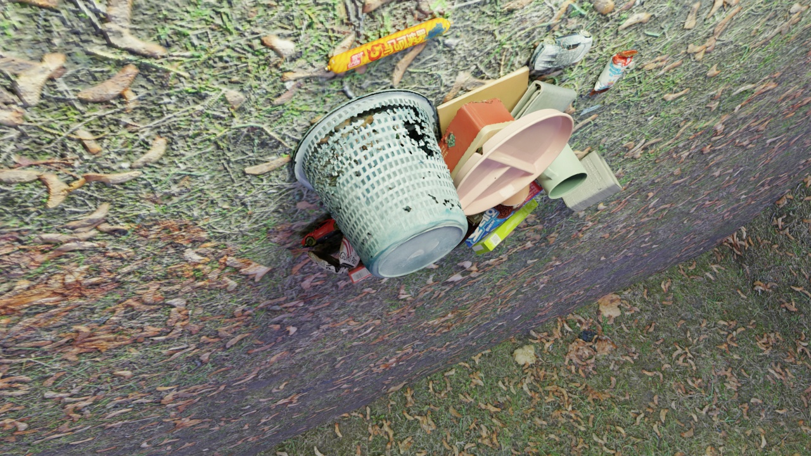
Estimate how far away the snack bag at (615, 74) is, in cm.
96.9
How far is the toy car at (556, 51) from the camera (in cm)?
84.7
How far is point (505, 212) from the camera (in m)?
1.192
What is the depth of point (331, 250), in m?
1.020
